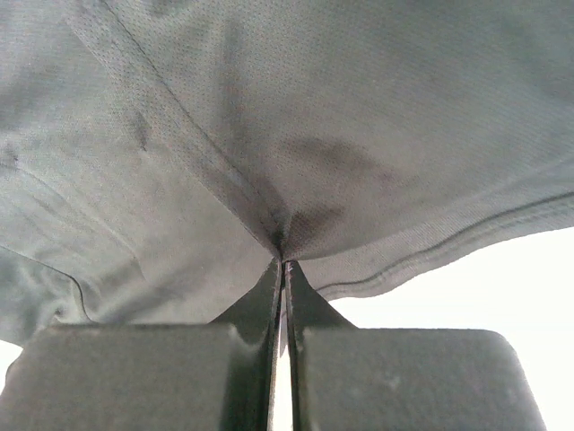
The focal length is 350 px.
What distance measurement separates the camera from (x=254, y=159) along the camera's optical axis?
156 mm

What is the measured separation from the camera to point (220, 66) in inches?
5.24

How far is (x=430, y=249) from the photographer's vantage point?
0.552 ft

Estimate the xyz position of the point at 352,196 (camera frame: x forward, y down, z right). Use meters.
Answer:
(0.155, -0.010, 0.029)

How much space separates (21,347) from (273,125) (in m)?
0.318

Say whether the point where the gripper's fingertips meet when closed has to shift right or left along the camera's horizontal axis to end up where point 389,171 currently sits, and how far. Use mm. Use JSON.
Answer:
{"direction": "right", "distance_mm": 44}

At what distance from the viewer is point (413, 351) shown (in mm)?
32

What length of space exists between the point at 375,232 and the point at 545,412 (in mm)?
196

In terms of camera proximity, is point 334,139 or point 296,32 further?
point 334,139

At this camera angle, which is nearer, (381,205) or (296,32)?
(296,32)

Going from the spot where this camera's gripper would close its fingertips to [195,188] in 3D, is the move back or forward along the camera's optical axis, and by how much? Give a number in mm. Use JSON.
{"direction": "forward", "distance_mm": 23}

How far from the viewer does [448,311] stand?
193 millimetres

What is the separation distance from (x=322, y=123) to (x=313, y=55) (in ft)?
0.084

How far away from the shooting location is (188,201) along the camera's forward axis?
0.587ft

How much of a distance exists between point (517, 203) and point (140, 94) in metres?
0.164

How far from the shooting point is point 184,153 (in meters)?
0.159

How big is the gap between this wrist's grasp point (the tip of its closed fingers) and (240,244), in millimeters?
49

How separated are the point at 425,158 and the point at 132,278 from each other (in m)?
0.193

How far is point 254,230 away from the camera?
0.567 feet

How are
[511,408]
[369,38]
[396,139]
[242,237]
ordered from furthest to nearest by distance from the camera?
1. [242,237]
2. [396,139]
3. [369,38]
4. [511,408]

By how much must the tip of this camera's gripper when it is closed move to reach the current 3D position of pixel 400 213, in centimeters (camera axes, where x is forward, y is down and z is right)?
(0.7, -2.2, 5.2)

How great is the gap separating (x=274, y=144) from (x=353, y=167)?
1.36 inches

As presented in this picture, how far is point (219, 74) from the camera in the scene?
0.135m

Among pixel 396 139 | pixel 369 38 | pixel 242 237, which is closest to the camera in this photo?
pixel 369 38

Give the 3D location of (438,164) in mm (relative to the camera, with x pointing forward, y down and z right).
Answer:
(141, -22, 60)

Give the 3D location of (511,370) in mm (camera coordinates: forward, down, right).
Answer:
(31, 13, 20)

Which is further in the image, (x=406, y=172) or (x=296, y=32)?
(x=406, y=172)
